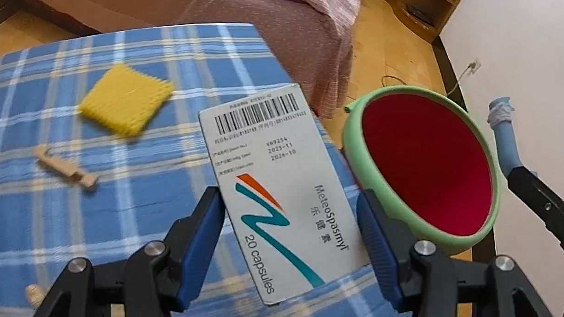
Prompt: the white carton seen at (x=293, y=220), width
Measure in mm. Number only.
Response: 47

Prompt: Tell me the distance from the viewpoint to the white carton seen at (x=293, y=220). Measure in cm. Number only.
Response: 10.7

